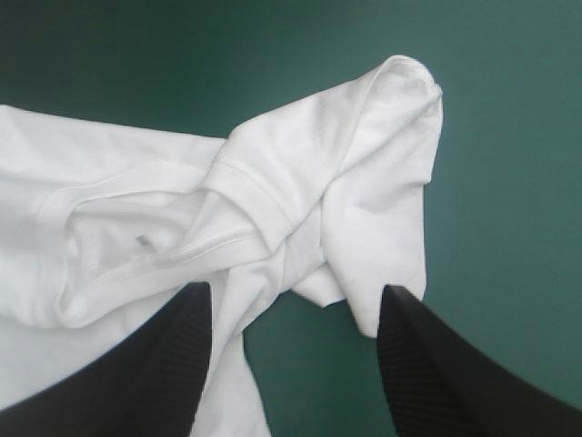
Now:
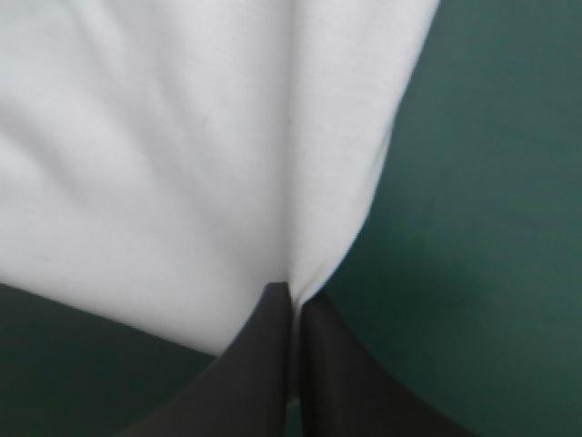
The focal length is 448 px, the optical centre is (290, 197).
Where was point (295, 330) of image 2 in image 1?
on the gripper
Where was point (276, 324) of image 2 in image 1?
on the gripper
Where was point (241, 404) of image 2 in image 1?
on the gripper
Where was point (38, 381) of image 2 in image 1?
out of view
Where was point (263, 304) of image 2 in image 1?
on the gripper
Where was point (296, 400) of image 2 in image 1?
on the gripper
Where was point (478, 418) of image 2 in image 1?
out of view
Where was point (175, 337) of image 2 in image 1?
out of view
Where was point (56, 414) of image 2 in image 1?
out of view
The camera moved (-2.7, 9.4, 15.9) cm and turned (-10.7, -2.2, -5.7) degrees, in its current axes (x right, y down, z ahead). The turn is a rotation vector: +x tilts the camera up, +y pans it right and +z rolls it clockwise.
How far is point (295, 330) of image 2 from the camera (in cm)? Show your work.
In image 1: it moves with the camera, so can't triangulate
Depth by eye ≈ 10.5 cm
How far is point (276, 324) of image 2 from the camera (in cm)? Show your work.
In image 1: it moves with the camera, so can't triangulate
Depth by eye ≈ 9.4 cm
